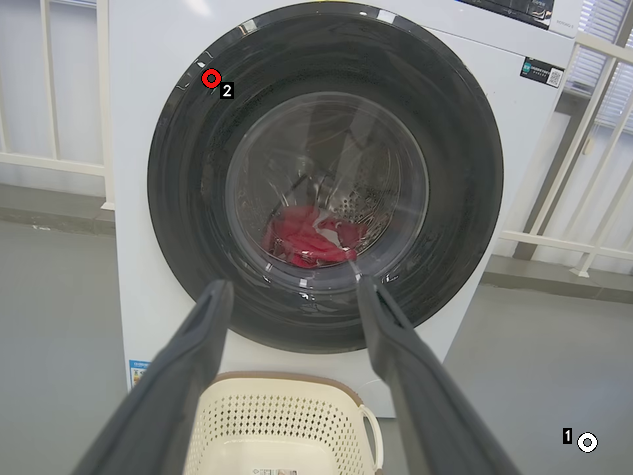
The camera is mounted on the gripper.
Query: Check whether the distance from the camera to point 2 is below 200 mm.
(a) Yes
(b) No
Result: (b)
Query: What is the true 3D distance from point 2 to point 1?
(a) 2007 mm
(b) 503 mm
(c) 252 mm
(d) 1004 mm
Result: (d)
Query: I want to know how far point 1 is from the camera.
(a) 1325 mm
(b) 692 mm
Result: (b)
